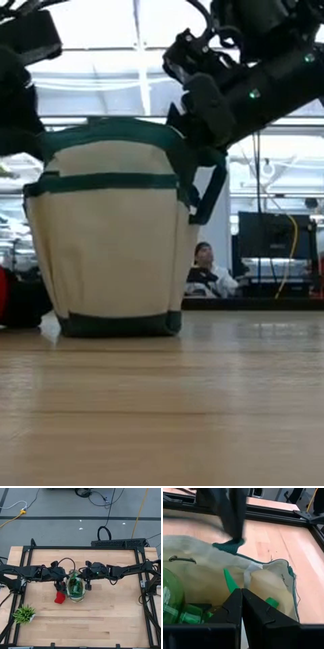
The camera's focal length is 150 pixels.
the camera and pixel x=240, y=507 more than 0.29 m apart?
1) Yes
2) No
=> 2) No
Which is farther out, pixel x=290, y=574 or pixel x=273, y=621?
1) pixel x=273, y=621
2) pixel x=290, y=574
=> 2) pixel x=290, y=574
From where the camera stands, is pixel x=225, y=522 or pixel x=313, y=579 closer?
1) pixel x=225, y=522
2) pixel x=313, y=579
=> 1) pixel x=225, y=522
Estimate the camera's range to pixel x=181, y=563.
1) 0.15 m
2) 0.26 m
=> 1) 0.15 m
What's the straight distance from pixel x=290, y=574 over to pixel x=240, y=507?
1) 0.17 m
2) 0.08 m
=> 2) 0.08 m
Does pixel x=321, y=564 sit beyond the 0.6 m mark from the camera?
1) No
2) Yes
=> 1) No
